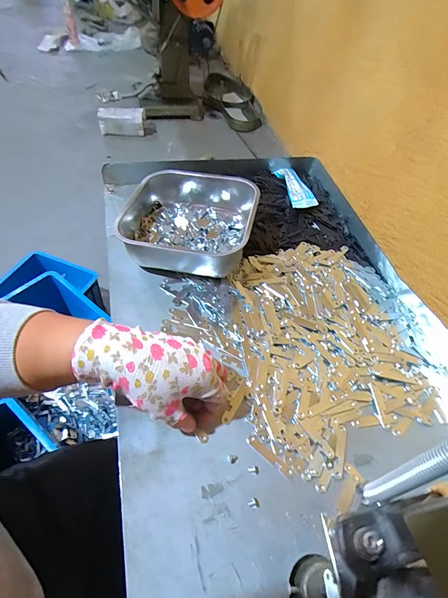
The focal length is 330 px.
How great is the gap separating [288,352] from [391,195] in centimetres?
137.2

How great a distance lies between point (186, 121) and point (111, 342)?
8.115 feet

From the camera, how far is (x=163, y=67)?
213.7 cm

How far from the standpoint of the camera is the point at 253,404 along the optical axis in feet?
1.19

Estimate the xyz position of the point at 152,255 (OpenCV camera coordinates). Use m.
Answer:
(-0.093, -0.057, 0.435)

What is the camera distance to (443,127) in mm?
1149

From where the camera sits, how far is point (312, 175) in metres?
0.65

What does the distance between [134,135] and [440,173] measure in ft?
5.66

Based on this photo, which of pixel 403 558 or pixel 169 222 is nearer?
pixel 403 558

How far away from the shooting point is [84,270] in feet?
4.14

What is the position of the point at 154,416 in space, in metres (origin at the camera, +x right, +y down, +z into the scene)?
(-0.061, 0.103, 0.295)

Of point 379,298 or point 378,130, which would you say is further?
point 378,130

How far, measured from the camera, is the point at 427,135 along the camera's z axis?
1201 millimetres

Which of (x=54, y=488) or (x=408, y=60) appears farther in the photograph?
(x=408, y=60)

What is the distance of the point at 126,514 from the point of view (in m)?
0.29

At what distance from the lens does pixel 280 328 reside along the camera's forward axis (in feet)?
1.39

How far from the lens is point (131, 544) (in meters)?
0.28

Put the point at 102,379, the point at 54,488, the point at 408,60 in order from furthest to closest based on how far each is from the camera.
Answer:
1. the point at 408,60
2. the point at 54,488
3. the point at 102,379

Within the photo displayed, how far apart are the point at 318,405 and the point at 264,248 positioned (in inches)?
9.64

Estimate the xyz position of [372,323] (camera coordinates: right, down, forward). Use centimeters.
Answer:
(19.8, 3.2, 44.6)

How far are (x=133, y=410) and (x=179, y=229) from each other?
0.899ft

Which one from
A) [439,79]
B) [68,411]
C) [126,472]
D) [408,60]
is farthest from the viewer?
[408,60]

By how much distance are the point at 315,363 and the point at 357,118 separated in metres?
1.61
